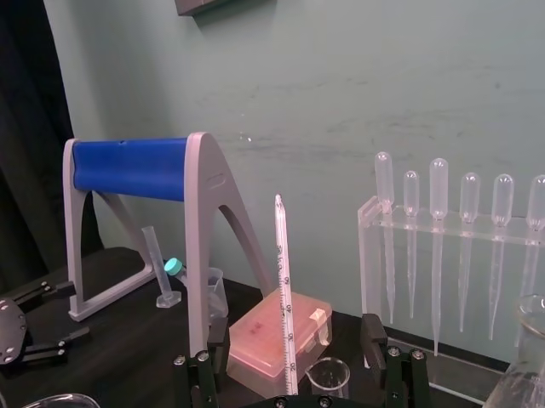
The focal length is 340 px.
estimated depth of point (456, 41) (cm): 49.3
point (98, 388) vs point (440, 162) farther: point (98, 388)
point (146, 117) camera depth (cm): 100.4
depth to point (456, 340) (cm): 64.1
